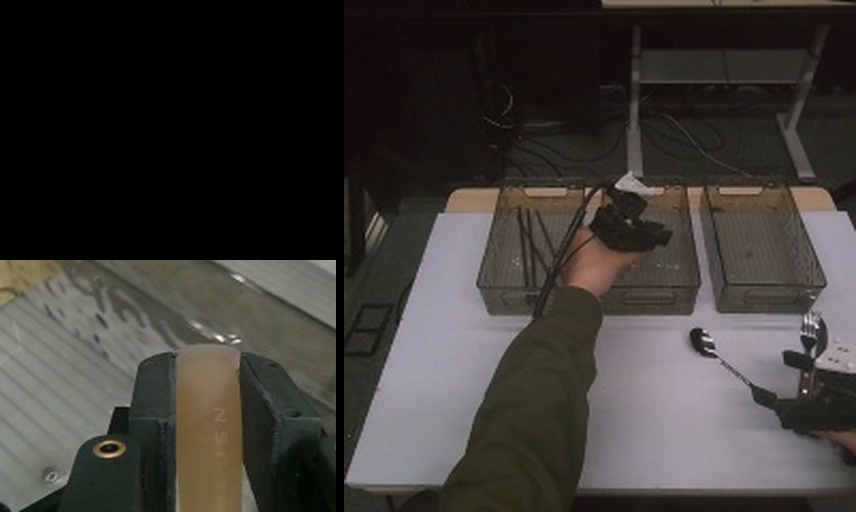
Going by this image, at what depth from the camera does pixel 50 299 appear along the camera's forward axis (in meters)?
0.247

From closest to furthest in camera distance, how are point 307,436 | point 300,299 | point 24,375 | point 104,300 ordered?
point 307,436 → point 104,300 → point 24,375 → point 300,299

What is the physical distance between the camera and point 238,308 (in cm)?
20.4

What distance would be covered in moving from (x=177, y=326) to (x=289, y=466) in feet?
0.392

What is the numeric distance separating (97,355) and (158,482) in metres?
0.183

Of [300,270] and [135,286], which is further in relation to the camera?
[300,270]

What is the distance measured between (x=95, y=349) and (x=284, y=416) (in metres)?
0.195

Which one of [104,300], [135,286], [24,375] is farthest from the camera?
[24,375]

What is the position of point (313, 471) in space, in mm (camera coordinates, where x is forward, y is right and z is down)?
(69, 25, 15)

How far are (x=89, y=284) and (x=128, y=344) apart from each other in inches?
1.52

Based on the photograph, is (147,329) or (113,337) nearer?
(147,329)

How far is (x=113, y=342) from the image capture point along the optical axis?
23.0cm

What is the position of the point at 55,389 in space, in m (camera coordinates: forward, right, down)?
(0.234, -0.066, 0.002)

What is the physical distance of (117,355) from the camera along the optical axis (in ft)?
0.779

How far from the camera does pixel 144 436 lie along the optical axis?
7.3 centimetres

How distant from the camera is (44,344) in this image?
250mm

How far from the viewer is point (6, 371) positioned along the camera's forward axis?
0.237 metres

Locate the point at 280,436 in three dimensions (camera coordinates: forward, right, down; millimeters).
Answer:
(70, 20, 9)

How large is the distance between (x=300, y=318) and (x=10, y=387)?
166mm

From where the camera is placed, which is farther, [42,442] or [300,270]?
[300,270]

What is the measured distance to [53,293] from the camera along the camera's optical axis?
239mm

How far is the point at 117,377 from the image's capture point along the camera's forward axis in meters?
0.243

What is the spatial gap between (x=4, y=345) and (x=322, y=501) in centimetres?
22.6
